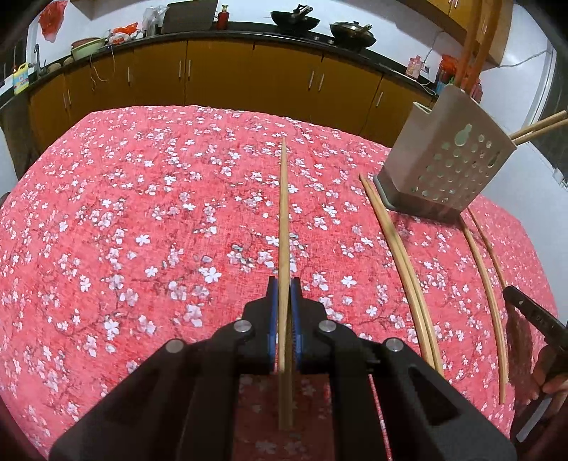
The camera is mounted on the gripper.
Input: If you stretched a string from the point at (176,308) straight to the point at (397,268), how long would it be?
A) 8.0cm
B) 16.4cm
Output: B) 16.4cm
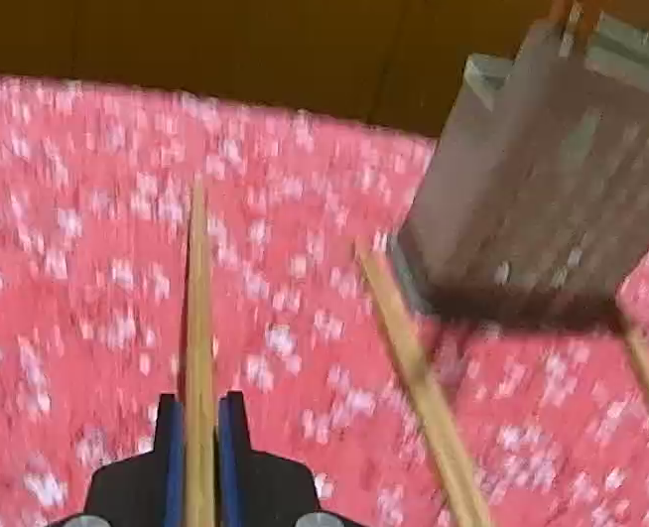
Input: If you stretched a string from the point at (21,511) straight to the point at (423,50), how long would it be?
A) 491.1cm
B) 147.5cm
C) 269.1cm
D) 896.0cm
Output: B) 147.5cm
